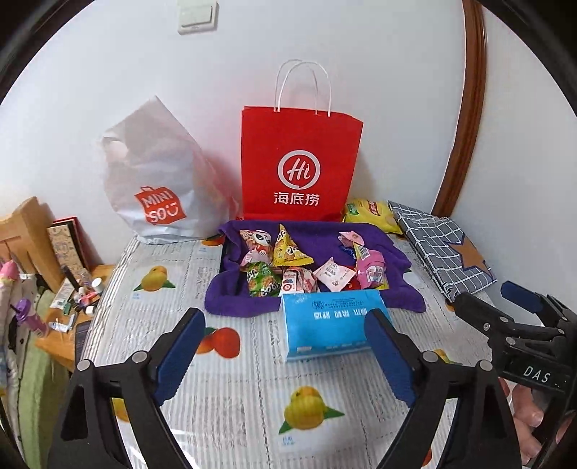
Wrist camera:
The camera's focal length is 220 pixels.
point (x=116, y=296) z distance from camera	32.5 centimetres
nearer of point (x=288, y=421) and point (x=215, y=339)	point (x=288, y=421)
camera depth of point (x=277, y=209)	47.2 centimetres
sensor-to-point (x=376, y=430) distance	20.1 centimetres
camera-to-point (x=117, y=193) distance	34.0 centimetres
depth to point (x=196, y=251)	43.5 centimetres
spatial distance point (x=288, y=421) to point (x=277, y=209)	39.6 centimetres
